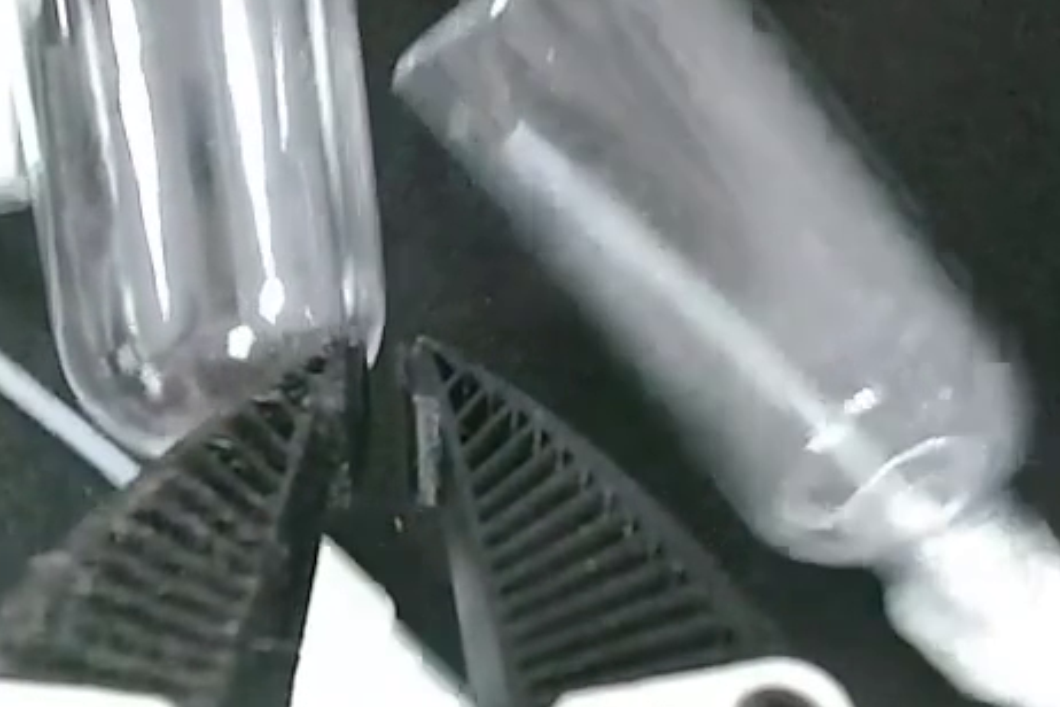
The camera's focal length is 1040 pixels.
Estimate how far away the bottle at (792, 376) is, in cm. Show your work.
Real size: about 4.9 cm
Edges: (696, 455), (936, 260)
Apparent size = sqrt((936 - 696)^2 + (455 - 260)^2) = 309 px
Depth = focal length * real size / apparent size = 1040 * 4.9 / 309 = 16.5 cm
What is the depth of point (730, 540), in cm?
16.6
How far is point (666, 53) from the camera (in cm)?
15.2
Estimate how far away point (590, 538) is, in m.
0.10
